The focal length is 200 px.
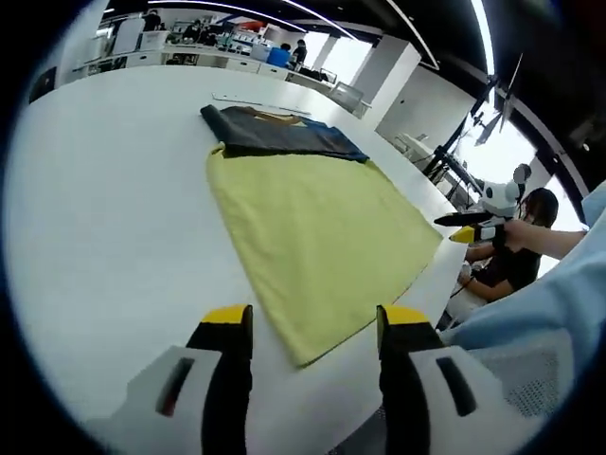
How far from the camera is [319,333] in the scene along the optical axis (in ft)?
0.445

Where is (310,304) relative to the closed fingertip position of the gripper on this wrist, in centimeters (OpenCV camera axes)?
(0.1, 1.5, 2.5)

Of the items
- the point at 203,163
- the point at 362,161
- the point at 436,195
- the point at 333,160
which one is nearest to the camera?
the point at 203,163

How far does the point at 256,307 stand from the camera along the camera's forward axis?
0.426 ft

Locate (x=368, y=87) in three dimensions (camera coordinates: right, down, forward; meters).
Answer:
(1.213, -2.905, 3.470)

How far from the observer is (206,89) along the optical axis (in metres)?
0.392

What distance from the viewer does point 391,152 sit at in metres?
0.679

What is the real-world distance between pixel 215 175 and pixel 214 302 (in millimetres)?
139

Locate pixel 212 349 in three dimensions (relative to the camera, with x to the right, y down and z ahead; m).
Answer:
(-0.043, 0.054, 0.065)

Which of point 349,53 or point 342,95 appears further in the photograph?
point 349,53

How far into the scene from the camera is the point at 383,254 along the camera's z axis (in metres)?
0.234

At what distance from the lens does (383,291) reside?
0.193m

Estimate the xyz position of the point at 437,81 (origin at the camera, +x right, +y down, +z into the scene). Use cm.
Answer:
(308.1, -347.6, 323.4)

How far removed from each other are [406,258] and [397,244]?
25 millimetres

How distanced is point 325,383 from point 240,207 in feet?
0.555

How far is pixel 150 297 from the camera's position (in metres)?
0.094

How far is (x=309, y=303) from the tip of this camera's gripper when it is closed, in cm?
2.9

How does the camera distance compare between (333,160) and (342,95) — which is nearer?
(333,160)

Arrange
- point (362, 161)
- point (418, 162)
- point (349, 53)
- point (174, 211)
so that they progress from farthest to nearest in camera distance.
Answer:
point (349, 53) > point (418, 162) > point (362, 161) > point (174, 211)

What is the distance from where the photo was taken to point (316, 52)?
4.683 meters

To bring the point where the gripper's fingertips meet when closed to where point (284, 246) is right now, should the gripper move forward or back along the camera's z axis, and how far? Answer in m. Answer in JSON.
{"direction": "forward", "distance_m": 0.053}

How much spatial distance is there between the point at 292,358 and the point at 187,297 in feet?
0.272

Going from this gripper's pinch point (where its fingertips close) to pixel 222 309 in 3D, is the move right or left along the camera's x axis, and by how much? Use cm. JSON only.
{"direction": "left", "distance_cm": 4.9}

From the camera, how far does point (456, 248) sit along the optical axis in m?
0.375

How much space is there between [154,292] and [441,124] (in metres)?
5.246

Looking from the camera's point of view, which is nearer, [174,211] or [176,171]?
[174,211]

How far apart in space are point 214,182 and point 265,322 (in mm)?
149
